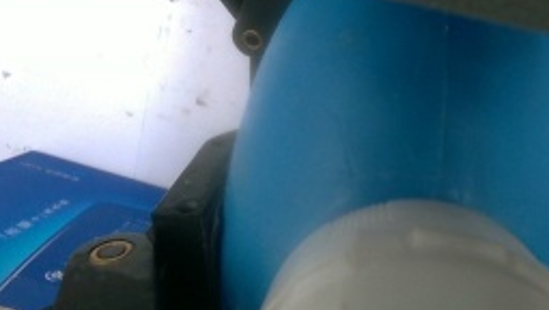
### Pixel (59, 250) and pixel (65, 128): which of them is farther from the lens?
pixel (65, 128)

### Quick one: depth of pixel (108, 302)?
about 6.5cm

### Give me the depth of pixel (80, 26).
about 36.0cm

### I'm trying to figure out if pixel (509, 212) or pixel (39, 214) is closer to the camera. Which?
pixel (509, 212)

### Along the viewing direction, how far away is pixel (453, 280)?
about 5.1cm

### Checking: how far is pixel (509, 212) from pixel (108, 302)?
about 5.7cm

